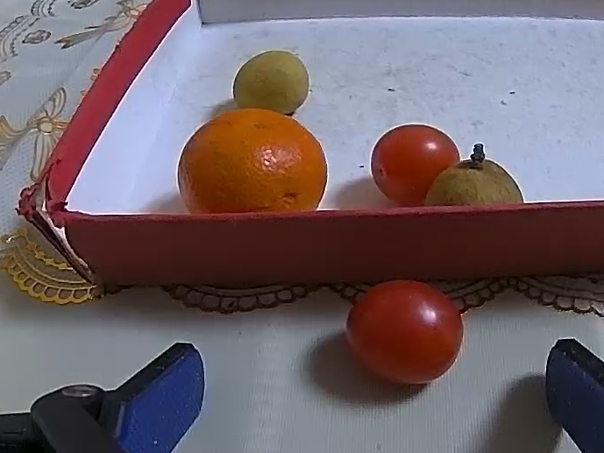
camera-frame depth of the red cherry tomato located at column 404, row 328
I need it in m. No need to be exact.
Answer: Looks like 0.15 m.
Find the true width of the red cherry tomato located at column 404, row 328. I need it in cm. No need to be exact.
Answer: I'd say 3 cm.
